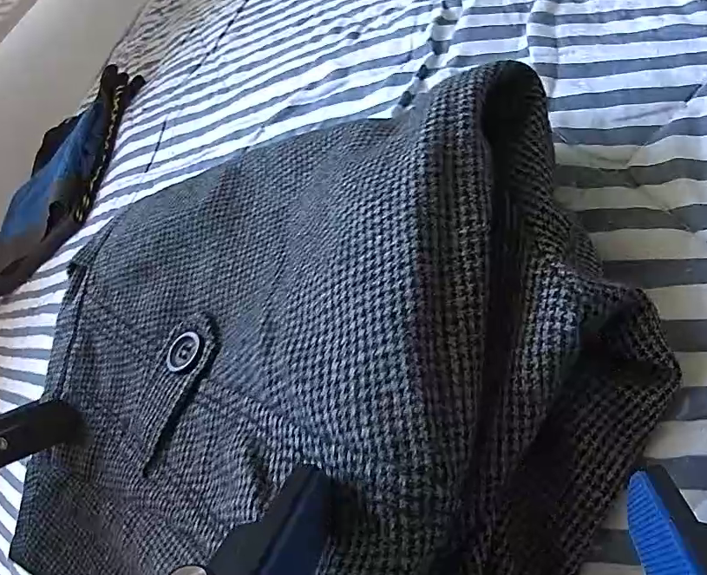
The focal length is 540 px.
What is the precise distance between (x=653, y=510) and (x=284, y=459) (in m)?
0.093

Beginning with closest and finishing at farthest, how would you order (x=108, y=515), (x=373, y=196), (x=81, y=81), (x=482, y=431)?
(x=482, y=431) → (x=373, y=196) → (x=108, y=515) → (x=81, y=81)

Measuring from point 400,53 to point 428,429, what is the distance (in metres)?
0.255

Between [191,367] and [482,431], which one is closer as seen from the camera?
[482,431]

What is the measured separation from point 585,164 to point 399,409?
0.131 metres

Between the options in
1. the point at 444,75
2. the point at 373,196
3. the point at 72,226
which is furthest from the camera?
the point at 72,226

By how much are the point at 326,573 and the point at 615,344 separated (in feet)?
0.320

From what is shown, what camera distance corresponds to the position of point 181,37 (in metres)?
0.616

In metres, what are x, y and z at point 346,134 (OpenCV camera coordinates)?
(-0.004, -0.058, 0.202)

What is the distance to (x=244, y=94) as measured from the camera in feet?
1.315

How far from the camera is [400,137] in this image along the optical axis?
0.546 feet

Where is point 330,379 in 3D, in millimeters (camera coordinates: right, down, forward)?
(-6, 23, 135)

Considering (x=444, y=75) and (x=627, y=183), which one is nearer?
(x=627, y=183)

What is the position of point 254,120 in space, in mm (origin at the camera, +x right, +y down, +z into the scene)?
(-74, -117, 367)

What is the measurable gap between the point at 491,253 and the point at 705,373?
74 mm

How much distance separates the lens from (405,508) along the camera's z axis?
0.113m

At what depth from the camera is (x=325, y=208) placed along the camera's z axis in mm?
178

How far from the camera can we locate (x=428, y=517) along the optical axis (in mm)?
113

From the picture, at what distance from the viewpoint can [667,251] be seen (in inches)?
6.17

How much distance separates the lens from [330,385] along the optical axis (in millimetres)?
133

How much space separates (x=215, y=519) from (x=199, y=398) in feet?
0.144

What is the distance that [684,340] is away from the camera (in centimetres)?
14.0

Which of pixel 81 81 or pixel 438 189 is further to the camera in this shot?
pixel 81 81
